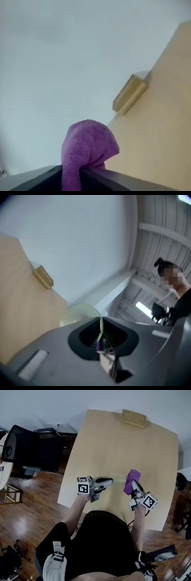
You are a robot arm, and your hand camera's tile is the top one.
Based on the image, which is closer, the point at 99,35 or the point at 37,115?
the point at 99,35

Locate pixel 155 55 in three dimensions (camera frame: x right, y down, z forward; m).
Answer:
(0.348, -0.235, 0.585)

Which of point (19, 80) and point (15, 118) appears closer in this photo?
point (19, 80)

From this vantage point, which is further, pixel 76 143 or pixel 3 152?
pixel 3 152

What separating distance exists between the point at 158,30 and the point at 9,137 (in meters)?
2.029

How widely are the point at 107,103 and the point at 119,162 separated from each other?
1.383 ft

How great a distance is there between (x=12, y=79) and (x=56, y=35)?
1.942 ft

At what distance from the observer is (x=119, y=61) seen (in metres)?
0.635

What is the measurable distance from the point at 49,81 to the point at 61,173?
769 millimetres

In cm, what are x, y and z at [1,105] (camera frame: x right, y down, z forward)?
(-112.8, 8.0, 96.5)

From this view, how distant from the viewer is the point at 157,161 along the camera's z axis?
247 millimetres

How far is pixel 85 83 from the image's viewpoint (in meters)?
0.721

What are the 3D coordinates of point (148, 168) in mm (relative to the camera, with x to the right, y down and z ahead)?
(164, 200, 254)

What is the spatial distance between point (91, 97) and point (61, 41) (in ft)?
1.387

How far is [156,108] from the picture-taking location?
0.398 metres

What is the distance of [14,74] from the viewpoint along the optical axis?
77.4 cm

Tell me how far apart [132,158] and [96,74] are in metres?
0.513

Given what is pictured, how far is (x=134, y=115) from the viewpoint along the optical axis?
524 mm

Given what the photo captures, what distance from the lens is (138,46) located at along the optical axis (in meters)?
0.586

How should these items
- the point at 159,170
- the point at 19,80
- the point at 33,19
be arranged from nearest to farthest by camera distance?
1. the point at 159,170
2. the point at 33,19
3. the point at 19,80

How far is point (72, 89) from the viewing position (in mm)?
753

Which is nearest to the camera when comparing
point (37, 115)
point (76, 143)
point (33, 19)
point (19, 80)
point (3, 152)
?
point (76, 143)

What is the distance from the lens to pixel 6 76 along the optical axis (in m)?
0.794
